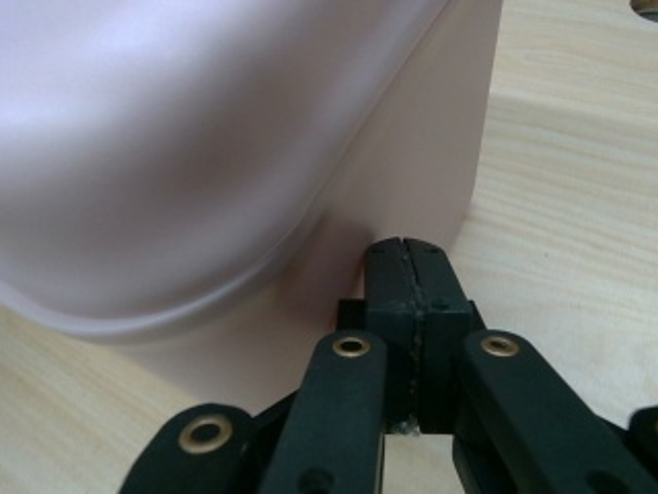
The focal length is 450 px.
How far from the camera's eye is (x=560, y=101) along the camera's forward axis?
9.68 inches

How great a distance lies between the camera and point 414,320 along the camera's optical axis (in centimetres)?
7.9

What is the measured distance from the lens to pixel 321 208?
83mm

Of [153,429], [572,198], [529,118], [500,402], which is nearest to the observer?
[500,402]

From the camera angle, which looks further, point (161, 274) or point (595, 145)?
point (595, 145)

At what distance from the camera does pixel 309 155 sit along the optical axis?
76 millimetres

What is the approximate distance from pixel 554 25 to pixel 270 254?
30.4cm

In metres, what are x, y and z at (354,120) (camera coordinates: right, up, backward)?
(0.005, 0.022, -0.079)

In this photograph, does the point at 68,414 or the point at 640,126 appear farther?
the point at 640,126

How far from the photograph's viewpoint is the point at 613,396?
6.10 inches

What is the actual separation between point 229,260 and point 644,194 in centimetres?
21.1

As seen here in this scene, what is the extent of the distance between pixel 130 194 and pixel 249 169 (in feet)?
0.059

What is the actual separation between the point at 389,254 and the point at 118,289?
2.26 inches

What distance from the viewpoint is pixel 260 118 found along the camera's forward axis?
71 millimetres

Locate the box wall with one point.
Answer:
[420,155]

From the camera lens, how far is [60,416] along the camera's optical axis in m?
0.190

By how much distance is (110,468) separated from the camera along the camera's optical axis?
0.174m

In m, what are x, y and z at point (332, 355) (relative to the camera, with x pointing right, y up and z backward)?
(0.001, -0.017, -0.071)
